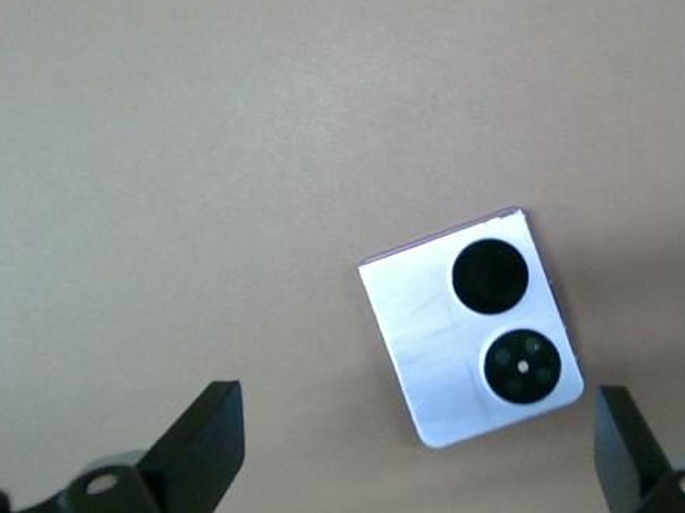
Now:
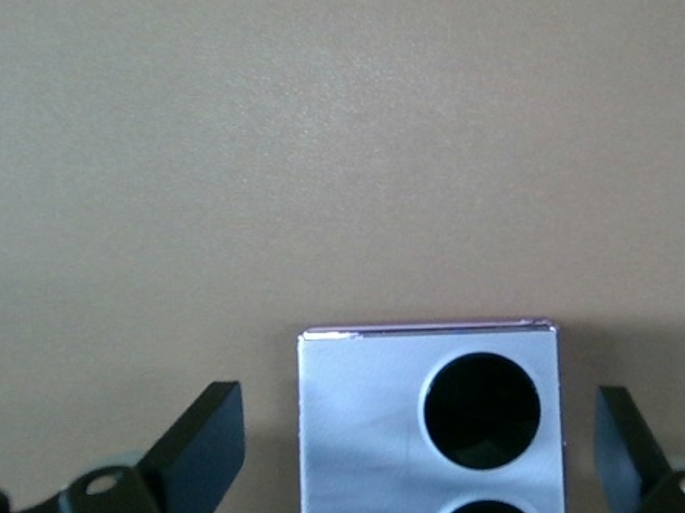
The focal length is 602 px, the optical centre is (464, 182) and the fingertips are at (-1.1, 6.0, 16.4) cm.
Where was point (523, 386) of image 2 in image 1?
[511, 253]
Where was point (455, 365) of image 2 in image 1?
[464, 252]
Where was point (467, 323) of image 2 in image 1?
[465, 224]
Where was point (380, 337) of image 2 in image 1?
[410, 249]
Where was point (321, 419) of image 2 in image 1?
[390, 313]
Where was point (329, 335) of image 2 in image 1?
[377, 260]
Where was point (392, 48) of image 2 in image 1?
[358, 60]
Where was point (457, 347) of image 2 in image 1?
[463, 241]
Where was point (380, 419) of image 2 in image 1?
[427, 302]
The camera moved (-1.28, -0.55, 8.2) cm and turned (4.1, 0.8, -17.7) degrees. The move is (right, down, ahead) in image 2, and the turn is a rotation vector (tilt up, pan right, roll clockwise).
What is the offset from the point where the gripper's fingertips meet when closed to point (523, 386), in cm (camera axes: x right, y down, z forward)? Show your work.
Match in image 1: (511, 253)
Lens distortion: small
Without the rotation = (511, 253) rotated by (-4.1, -0.8, 17.7) degrees = (472, 306)
Shift in y = 306 - 386 = -80 px
Pixels from centre = 306 - 182 = 124 px
Depth = (focal length * move down - pixels from centre * move ahead) / shift = (602 * (-0.55) - 124 * 8.2) / (-80) = (-331.1 - 1016.8) / (-80) = -1347.9 / (-80) = 16.8 cm
Right of the camera = (x - centre x) * depth / focal length = (523 - 464) * 16.8 / 602 = 1.6 cm
Down from the camera = (y - centre y) * depth / focal length = (386 - 182) * 16.8 / 602 = 5.7 cm
Offset = (right, down, depth) - fingertips = (1.6, 5.7, 16.8) - (-1.1, 6.0, 16.4) = (2.7, -0.3, 0.4) cm
Between the fingers? maybe
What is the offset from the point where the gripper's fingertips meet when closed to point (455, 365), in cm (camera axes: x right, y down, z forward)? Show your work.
Match in image 1: (464, 252)
Lens distortion: small
Without the rotation = (464, 252) rotated by (-4.1, -0.8, 17.7) degrees = (428, 291)
Shift in y = 291 - 365 = -74 px
Pixels from centre = 291 - 182 = 109 px
Depth = (focal length * move down - pixels from centre * move ahead) / shift = (602 * (-0.55) - 109 * 8.2) / (-74) = (-331.1 - 893.8) / (-74) = -1224.9 / (-74) = 16.6 cm
Right of the camera = (x - centre x) * depth / focal length = (455 - 464) * 16.6 / 602 = -0.2 cm
Down from the camera = (y - centre y) * depth / focal length = (365 - 182) * 16.6 / 602 = 5.0 cm
Offset = (right, down, depth) - fingertips = (-0.2, 5.0, 16.6) - (-1.1, 6.0, 16.4) = (0.9, -1.0, 0.2) cm
Between the fingers? yes
